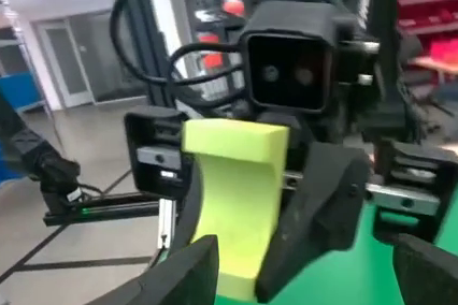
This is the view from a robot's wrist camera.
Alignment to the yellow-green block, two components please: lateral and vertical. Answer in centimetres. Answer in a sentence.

Shift it 2.2 centimetres left and 2.9 centimetres up.

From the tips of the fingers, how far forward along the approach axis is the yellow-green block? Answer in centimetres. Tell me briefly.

About 1.2 centimetres along the axis.

